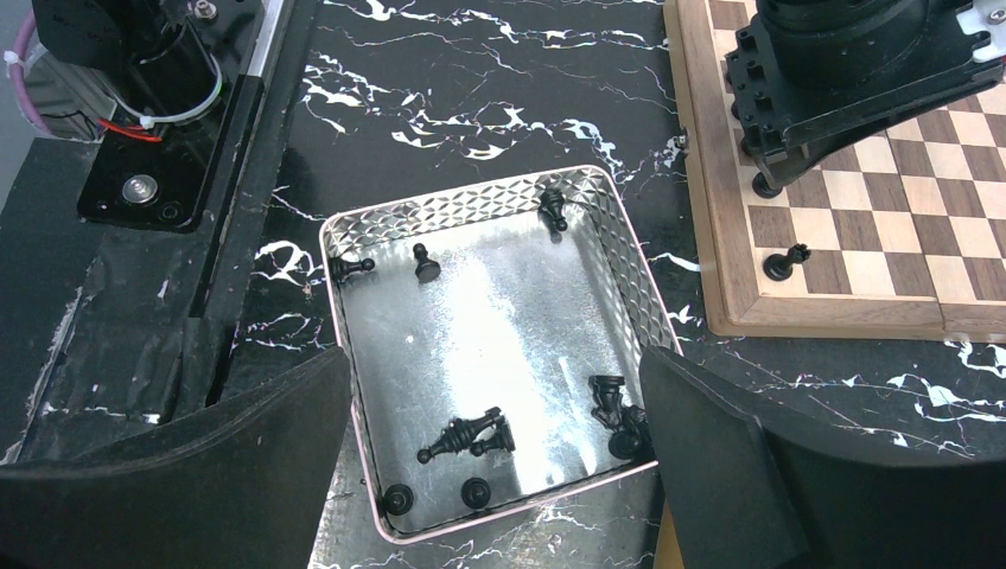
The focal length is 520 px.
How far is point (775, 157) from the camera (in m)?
0.252
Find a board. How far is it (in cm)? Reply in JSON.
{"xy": [892, 210], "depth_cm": 34.8}
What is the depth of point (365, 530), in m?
0.273
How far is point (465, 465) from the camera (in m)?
0.285
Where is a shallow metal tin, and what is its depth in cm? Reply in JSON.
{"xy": [535, 317], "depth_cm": 32.0}
